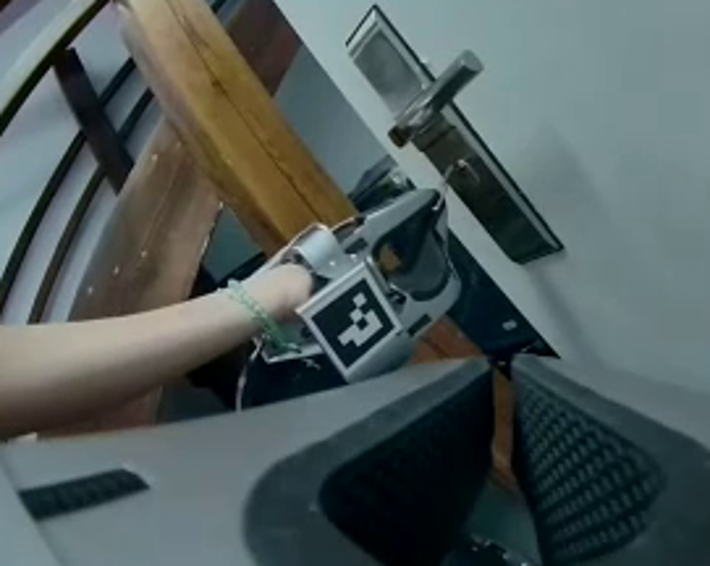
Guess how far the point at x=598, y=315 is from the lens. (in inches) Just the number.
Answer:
16.6
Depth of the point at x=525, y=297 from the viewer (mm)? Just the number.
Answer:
487
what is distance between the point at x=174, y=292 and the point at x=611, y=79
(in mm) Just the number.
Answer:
792
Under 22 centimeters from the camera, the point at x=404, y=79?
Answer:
No
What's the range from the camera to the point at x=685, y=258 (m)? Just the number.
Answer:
0.293
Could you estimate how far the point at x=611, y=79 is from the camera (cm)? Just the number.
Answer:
23.7
